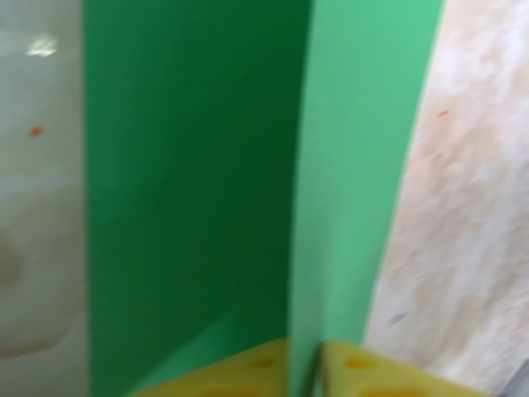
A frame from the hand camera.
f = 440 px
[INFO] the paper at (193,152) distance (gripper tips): 5 cm.
